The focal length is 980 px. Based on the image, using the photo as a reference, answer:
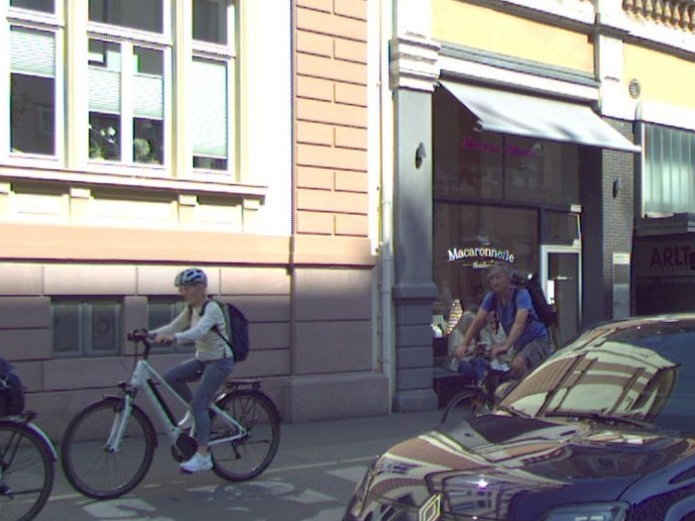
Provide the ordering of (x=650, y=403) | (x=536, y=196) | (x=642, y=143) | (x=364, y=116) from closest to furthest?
(x=650, y=403) → (x=364, y=116) → (x=642, y=143) → (x=536, y=196)

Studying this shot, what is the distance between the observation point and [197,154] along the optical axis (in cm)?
1118

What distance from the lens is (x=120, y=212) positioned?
10410 millimetres

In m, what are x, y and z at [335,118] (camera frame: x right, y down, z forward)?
(-0.13, -1.65, 11.94)

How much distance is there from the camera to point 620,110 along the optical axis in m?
15.0

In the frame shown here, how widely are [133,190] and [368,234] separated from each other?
3.05 metres

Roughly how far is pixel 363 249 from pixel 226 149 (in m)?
2.06

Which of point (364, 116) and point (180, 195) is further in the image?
point (364, 116)

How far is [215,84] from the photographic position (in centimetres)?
1136

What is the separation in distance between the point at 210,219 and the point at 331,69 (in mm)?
2380

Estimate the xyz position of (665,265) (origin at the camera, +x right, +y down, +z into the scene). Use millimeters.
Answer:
(5674, 97, 17193)

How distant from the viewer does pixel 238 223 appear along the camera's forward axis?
1123 cm

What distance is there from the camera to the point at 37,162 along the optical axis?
1003 cm

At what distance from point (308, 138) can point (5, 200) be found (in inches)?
140

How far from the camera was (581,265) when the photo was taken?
1506 cm

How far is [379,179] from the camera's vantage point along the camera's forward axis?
12.4 m

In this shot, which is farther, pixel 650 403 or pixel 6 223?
pixel 6 223

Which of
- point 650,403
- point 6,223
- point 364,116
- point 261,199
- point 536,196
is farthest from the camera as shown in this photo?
point 536,196

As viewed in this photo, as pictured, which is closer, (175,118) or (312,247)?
(175,118)

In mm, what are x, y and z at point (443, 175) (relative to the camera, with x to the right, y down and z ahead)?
(1831, -1524, 18470)

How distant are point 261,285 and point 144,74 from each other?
2558 mm

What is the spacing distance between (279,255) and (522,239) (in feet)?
21.9

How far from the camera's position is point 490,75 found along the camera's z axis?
44.3 ft
